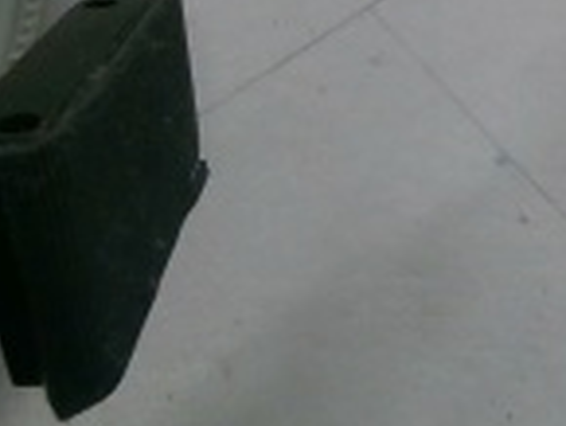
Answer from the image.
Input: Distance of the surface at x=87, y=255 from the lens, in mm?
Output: 84 millimetres, roughly.
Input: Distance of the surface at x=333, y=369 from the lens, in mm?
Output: 143 millimetres, roughly.
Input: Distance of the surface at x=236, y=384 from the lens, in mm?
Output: 145 millimetres, roughly.
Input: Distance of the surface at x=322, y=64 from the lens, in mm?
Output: 165 millimetres, roughly.
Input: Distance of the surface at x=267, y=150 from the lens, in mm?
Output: 160 millimetres, roughly.
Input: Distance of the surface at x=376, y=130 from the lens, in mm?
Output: 158 millimetres, roughly.
